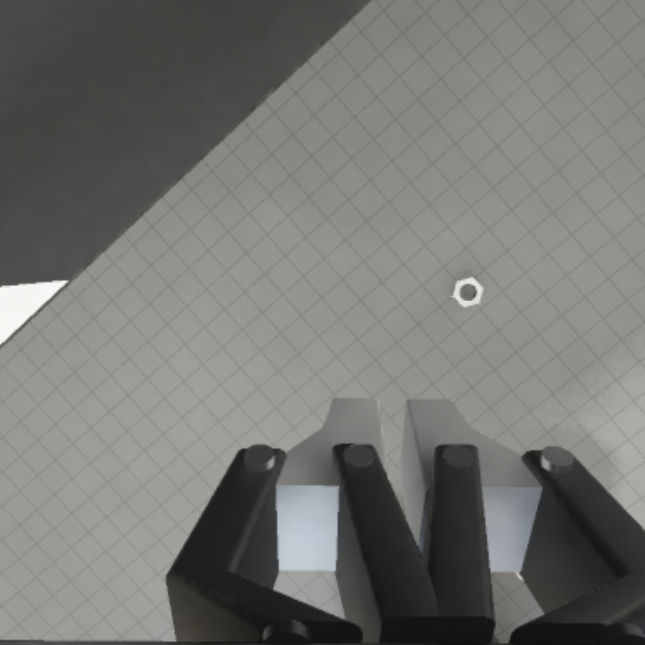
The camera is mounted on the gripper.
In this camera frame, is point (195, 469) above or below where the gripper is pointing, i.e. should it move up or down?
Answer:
Should be down.
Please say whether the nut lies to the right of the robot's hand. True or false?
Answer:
True.
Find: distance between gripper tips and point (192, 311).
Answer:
About 5.2 in.
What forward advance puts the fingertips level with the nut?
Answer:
That'd be 4.1 in.
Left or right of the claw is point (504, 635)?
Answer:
The answer is right.
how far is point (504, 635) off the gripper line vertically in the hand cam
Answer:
You need 5.7 in down.
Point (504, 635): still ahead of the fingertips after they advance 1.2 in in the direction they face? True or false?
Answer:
True.
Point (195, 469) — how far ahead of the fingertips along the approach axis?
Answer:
About 3.5 in along the axis.
